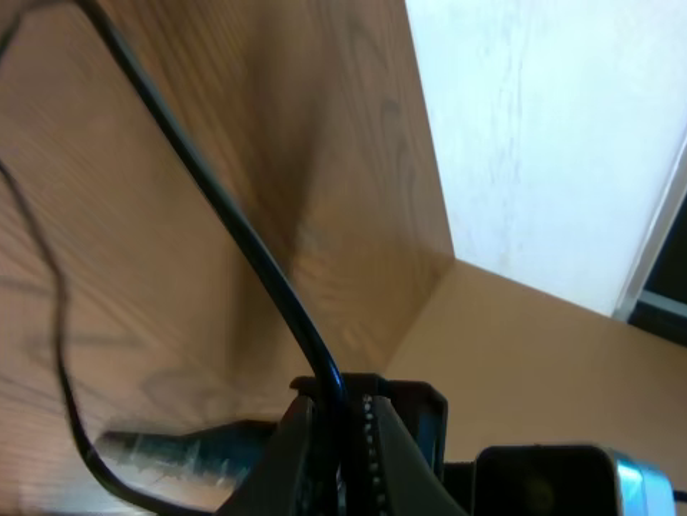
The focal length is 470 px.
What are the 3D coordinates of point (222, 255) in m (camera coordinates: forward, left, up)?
(0.523, 0.136, 0.002)

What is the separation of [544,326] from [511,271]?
0.135m

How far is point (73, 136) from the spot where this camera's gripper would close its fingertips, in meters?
0.353

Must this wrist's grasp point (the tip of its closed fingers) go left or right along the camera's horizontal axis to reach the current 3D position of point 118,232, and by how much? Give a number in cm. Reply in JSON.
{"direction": "left", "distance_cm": 20.0}

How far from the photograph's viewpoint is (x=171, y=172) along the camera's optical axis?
0.432 metres

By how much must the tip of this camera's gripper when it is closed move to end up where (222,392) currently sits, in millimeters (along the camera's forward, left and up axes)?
(521, 159, -144)

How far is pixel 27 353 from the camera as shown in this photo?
0.388m

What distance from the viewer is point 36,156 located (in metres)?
0.338

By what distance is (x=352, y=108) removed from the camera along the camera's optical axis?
0.607 m

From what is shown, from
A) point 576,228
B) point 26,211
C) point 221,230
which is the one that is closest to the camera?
point 26,211

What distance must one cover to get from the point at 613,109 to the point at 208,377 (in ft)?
1.970

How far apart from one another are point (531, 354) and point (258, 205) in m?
0.690

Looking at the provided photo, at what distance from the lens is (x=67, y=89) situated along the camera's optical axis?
33.8cm

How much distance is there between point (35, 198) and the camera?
1.143 ft

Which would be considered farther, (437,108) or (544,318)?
(544,318)

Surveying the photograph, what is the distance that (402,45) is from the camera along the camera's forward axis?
0.639m

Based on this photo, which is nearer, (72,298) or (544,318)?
(72,298)

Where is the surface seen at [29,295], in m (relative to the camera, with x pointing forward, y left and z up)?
(0.372, 0.254, -0.031)

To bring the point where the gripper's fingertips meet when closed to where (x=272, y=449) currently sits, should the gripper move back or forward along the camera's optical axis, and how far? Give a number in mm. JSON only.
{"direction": "back", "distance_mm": 25}

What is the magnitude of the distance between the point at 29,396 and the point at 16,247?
143 millimetres

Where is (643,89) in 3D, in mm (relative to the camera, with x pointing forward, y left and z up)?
(524, -340, 191)

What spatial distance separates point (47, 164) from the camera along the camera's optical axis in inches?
13.65

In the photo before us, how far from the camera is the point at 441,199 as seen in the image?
93.9 cm

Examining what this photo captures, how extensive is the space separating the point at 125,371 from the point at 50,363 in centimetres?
8.1

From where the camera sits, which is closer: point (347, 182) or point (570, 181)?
point (347, 182)

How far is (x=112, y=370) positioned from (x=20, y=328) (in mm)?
108

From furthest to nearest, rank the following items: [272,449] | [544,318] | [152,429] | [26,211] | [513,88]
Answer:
[544,318] → [513,88] → [152,429] → [26,211] → [272,449]
